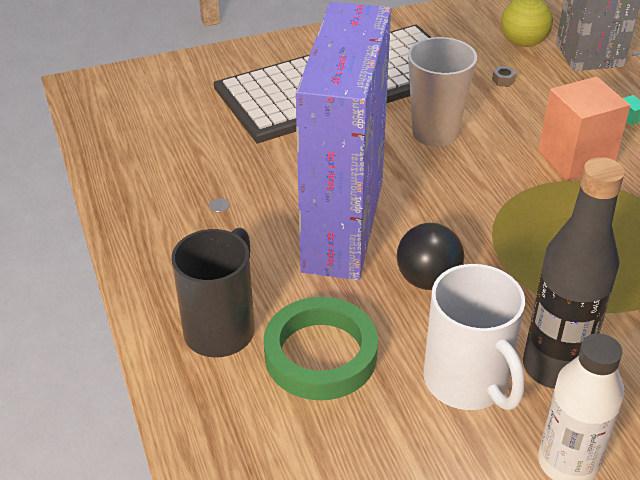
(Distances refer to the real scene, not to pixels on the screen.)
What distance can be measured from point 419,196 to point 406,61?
0.251 meters

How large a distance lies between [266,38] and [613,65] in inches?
18.20

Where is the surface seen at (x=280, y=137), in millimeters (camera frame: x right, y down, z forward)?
(-47, -123, 1147)

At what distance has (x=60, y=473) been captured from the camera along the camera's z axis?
1672 millimetres

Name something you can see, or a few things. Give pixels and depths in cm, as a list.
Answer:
- ball (428, 254): 91.5 cm

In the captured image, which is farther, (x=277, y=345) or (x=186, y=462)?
(x=277, y=345)

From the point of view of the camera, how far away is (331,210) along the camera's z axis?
2.995 feet

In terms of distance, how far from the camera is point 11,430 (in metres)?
1.739

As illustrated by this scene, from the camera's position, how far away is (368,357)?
866 mm

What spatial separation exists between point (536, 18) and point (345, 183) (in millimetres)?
501

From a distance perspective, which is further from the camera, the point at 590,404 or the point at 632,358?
the point at 632,358

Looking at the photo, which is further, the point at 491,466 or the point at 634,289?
the point at 634,289

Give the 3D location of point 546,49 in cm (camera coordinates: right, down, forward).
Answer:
(30.4, -25.6, 128.7)

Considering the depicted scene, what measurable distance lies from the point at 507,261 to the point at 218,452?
0.350 m

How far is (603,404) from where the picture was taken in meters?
0.725

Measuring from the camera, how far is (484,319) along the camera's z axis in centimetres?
87.6

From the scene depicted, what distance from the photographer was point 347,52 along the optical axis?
0.874m

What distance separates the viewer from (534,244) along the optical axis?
1003mm
